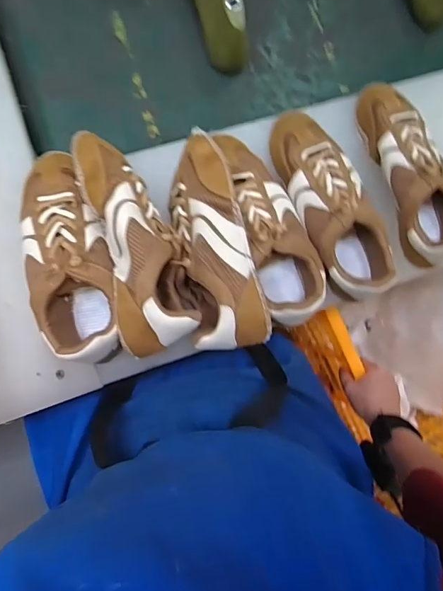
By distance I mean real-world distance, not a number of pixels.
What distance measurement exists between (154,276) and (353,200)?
8.71 inches

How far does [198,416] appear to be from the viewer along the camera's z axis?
1.365ft

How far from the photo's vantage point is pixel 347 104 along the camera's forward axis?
53.0 centimetres

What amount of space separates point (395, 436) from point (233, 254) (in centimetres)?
31.9

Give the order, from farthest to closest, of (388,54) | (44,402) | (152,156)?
(388,54), (152,156), (44,402)

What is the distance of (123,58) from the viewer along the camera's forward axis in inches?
19.99

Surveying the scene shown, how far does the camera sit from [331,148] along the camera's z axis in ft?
1.444

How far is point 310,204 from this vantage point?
1.417 ft

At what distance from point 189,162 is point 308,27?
31.6 centimetres

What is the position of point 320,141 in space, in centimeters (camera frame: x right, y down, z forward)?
(11.2, -17.4, 44.3)

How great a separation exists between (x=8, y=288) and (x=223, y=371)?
26.8 cm

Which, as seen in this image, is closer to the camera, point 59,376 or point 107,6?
point 59,376

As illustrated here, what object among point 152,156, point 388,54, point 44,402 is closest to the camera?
point 44,402

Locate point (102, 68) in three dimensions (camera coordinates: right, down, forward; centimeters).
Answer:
(-15.3, -29.5, 50.2)

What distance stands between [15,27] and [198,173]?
1.100 ft

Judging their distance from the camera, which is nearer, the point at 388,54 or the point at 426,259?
the point at 426,259

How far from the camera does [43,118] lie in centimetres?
49.1

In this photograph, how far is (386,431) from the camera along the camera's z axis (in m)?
0.524

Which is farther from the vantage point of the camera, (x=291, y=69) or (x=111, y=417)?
(x=291, y=69)

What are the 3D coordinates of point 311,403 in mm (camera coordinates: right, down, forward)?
(104, 123, 473)

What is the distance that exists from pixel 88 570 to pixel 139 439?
19.4 cm

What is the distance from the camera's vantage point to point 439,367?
0.735 meters

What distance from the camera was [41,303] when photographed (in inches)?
15.34
